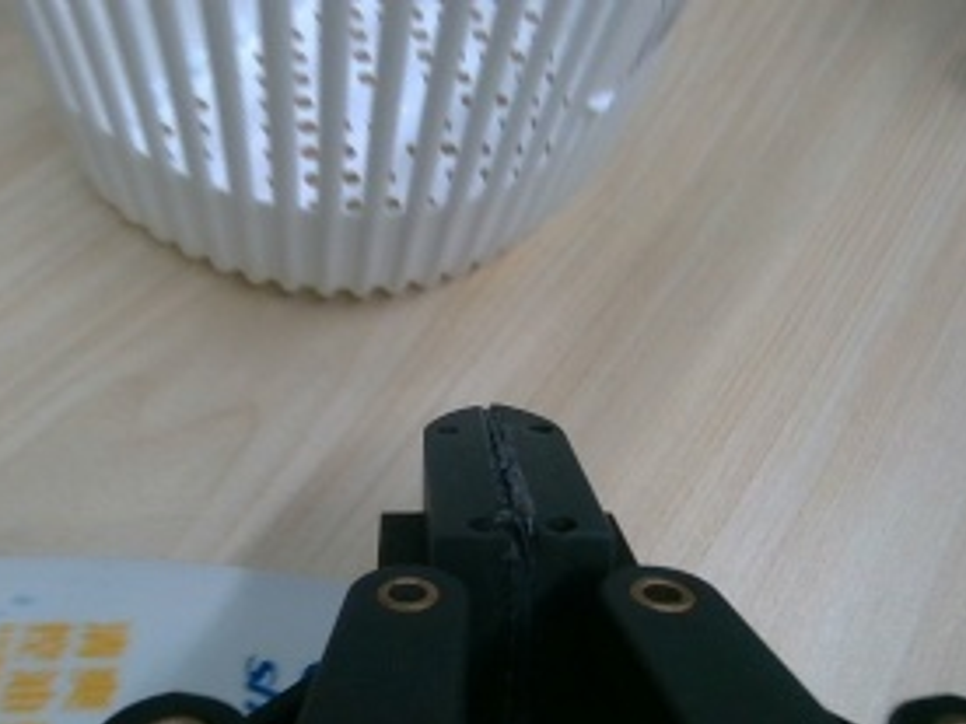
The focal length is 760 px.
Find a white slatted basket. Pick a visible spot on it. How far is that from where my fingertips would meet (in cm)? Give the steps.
Where the fingertips would meet: at (485, 470), depth ≈ 11.4 cm
White slatted basket: at (341, 141), depth ≈ 12.0 cm
Forward = object depth − fingertip depth = 12.0 − 11.4 = 0.6 cm
Right of the fingertips ≈ -2.2 cm
Down from the fingertips ≈ -5.2 cm
Straight-line distance = √(forward² + right² + down²) = √(0.6² + (-2.2)² + (-5.2)²) = 5.7 cm
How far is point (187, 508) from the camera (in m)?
0.141
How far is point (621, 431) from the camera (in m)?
0.161
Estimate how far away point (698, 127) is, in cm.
20.7
